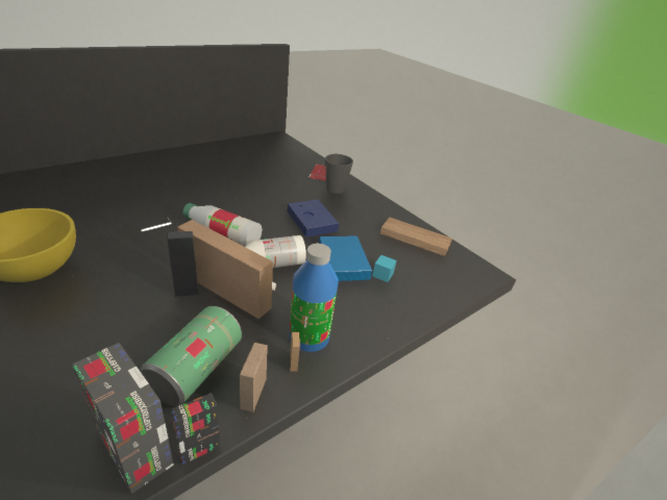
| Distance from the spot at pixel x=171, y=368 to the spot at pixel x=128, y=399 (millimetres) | 97 mm |
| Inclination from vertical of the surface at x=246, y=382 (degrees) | 0° |
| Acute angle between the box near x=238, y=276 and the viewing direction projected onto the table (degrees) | 62° |
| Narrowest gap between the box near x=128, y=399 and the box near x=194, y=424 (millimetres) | 9 mm |
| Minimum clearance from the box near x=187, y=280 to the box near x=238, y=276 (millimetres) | 8 mm |
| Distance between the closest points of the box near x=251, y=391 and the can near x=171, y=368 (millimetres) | 39 mm |
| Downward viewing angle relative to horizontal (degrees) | 35° |
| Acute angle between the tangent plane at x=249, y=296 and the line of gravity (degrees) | 0° |
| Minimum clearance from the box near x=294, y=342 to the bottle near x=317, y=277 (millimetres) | 14 mm |
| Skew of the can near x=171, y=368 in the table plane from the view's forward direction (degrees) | 20° |
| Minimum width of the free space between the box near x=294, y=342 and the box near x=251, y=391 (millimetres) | 34 mm |
